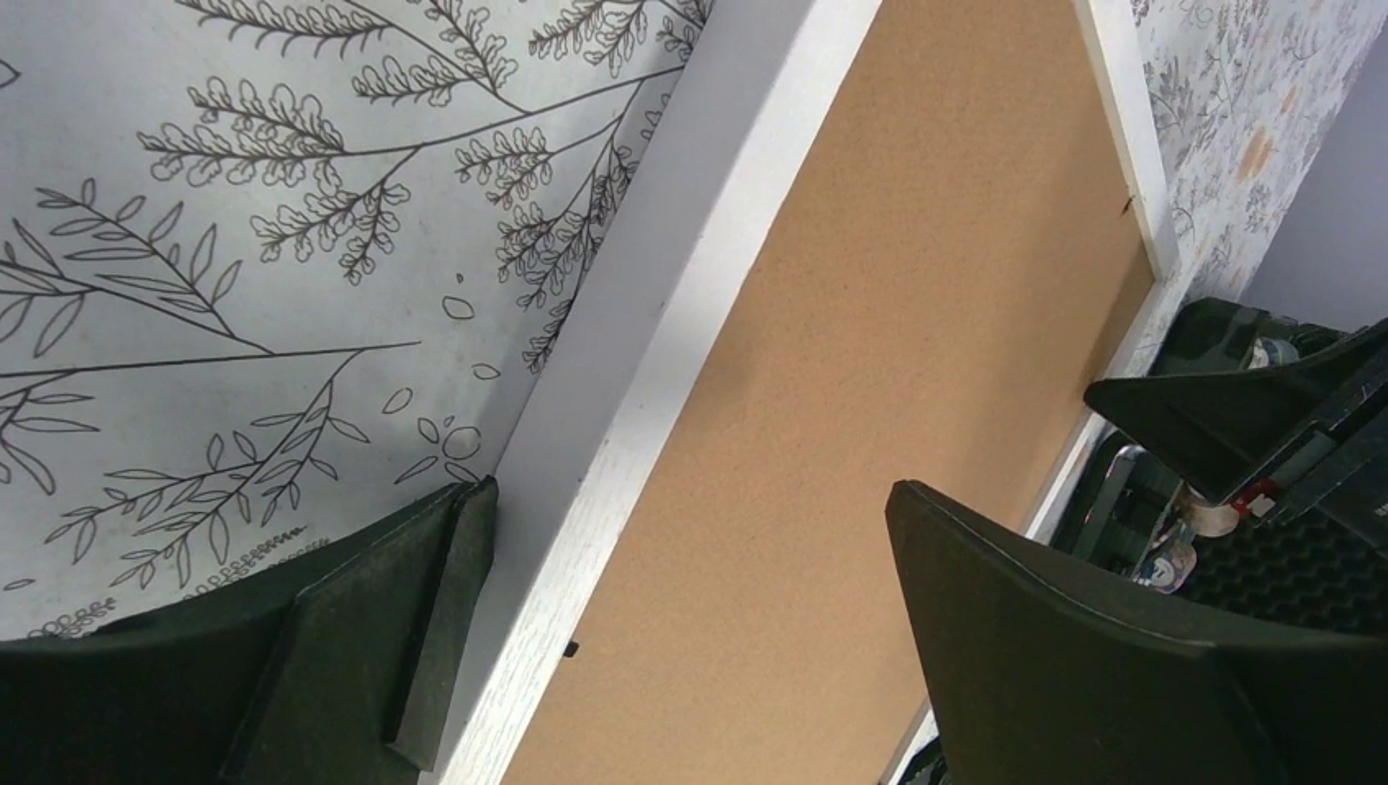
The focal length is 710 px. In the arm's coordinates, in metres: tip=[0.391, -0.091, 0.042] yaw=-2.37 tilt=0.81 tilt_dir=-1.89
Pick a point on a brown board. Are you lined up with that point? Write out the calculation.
Brown board: pixel (946, 287)
Going straight down, the gripper lands at: (659, 470)
Offset right in the image ≈ 0.126 m
Offset up in the image ≈ 0.009 m
Image right, in the arm's axes = (cos(yaw), sin(yaw)) = (cos(-2.37), sin(-2.37)) = (-0.717, -0.697)
Image up, in the arm's axes = (-sin(yaw), cos(yaw)) = (0.697, -0.717)
Move = offset right × image right + offset up × image up = 0.126 × (-0.717, -0.697) + 0.009 × (0.697, -0.717) = (-0.084, -0.094) m
New position = tip + move = (0.391, -0.091) + (-0.084, -0.094) = (0.307, -0.185) m
Distance to move = √((-0.084)² + (-0.094)²) = 0.126 m
Lined up (within 0.02 m)? 0.126 ≥ 0.02, so no
